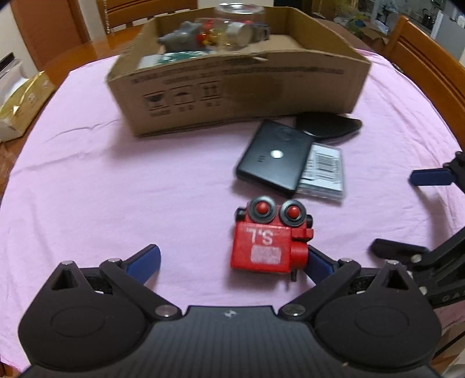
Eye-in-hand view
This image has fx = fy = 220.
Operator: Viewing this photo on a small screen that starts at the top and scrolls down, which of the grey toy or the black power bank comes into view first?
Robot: The grey toy.
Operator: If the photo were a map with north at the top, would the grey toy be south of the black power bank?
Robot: No.
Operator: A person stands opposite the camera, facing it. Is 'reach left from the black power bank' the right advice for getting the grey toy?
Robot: No.
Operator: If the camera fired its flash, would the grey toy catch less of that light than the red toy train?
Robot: Yes.
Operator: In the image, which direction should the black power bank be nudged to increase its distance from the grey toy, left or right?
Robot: Right.
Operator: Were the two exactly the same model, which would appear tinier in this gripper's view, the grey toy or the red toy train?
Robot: The grey toy.
